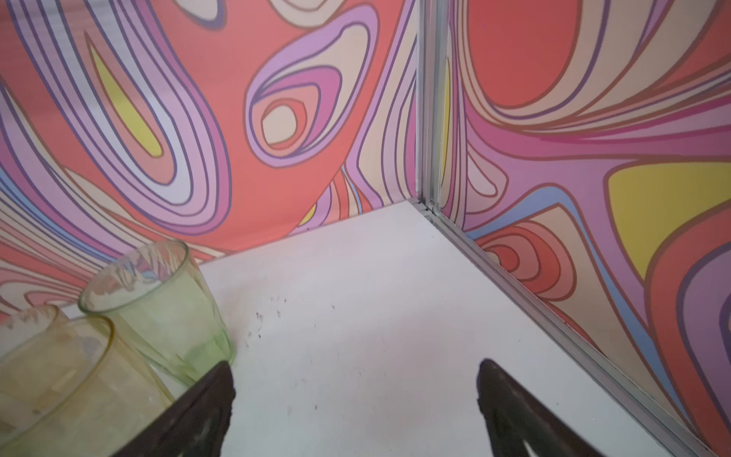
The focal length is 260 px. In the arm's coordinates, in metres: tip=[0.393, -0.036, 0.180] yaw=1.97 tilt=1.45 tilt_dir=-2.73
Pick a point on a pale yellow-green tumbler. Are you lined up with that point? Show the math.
Pale yellow-green tumbler: at (166, 316)
Spot straight below the gripper: below the picture
Gap right in the picture ≈ -0.158 m
Gap up in the picture ≈ 0.088 m
Picture right, in the arm's axes = (cos(yaw), sin(yaw)) = (cos(1.97), sin(1.97)) = (-0.389, 0.921)
Picture up, in the arm's axes = (-sin(yaw), cos(yaw)) = (-0.921, -0.389)
Move = gap right × picture right + gap up × picture up = -0.158 × (-0.389, 0.921) + 0.088 × (-0.921, -0.389) = (-0.020, -0.180) m
Goal = tip + move = (0.393, -0.036) + (-0.020, -0.180) = (0.373, -0.216) m
Length of the move = √((-0.020)² + (-0.180)²) = 0.181 m
Lined up (within 0.02 m)? 0.181 ≥ 0.02, so no
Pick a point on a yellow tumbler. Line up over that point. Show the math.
Yellow tumbler: at (59, 380)
Spot straight below the gripper: below the picture
Gap right in the picture ≈ -0.217 m
Gap up in the picture ≈ 0.047 m
Picture right, in the arm's axes = (cos(yaw), sin(yaw)) = (cos(1.97), sin(1.97)) = (-0.389, 0.921)
Picture up, in the arm's axes = (-sin(yaw), cos(yaw)) = (-0.921, -0.389)
Move = gap right × picture right + gap up × picture up = -0.217 × (-0.389, 0.921) + 0.047 × (-0.921, -0.389) = (0.041, -0.218) m
Goal = tip + move = (0.393, -0.036) + (0.041, -0.218) = (0.434, -0.254) m
Length of the move = √(0.041² + (-0.218)²) = 0.222 m
Already lined up (within 0.02 m)? 0.222 ≥ 0.02, so no
